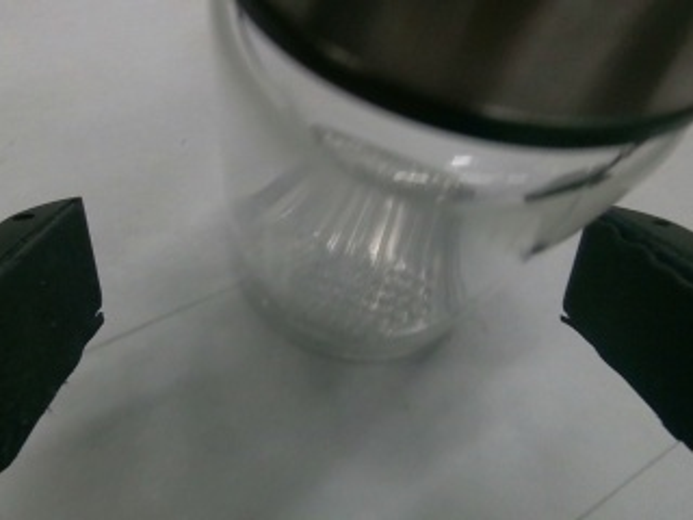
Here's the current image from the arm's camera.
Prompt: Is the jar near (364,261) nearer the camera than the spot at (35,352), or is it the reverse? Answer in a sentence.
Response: Of the jar near (364,261) and the spot at (35,352), nearest the camera position is the spot at (35,352).

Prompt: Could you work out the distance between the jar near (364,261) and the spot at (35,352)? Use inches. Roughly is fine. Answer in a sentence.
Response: The direct distance between the jar near (364,261) and the spot at (35,352) works out to 4 in.

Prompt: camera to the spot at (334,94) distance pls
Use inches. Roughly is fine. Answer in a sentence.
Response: Measured from the camera, the spot at (334,94) is 6 in away.

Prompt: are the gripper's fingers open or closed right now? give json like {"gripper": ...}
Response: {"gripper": "open"}

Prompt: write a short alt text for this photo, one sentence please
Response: a blurry close-up of a clear container with a dark metallic top on a pale surface, with black gripper fingers on either side.

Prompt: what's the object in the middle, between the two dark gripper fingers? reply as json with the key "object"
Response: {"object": "clear glass jar with a metallic lid"}

